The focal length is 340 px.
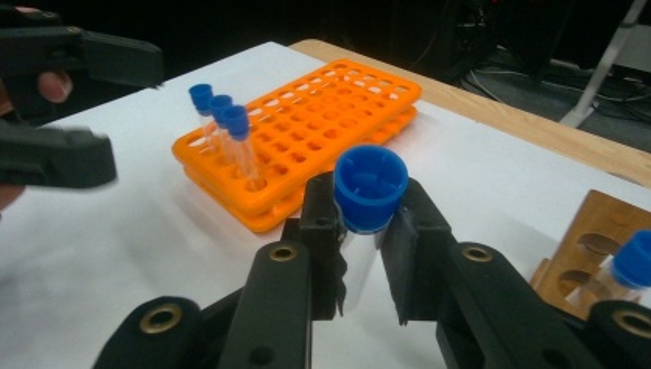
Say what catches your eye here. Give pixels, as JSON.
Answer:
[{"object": "blue-capped test tube", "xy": [369, 190]}]

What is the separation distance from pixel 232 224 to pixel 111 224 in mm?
112

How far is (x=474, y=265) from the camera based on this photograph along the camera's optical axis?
0.07m

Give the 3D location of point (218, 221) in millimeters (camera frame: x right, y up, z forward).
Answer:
(-95, -33, 302)

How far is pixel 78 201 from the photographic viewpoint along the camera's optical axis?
1.078 feet

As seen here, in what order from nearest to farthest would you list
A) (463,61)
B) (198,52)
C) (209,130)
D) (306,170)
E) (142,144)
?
1. (209,130)
2. (306,170)
3. (142,144)
4. (198,52)
5. (463,61)

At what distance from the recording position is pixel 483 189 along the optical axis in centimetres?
31.7

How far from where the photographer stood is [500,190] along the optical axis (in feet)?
1.03

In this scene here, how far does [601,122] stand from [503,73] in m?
0.55

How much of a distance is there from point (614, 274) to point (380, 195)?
0.355ft

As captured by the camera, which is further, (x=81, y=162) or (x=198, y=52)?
(x=198, y=52)

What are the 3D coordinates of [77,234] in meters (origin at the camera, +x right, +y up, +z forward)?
(-0.220, -0.044, 0.298)

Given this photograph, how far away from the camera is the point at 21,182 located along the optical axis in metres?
0.12

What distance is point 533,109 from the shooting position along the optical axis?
1.55 meters

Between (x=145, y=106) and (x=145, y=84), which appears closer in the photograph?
(x=145, y=84)

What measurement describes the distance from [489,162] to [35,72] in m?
0.36

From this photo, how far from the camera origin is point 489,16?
1.70 m

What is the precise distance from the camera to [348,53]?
1.992ft
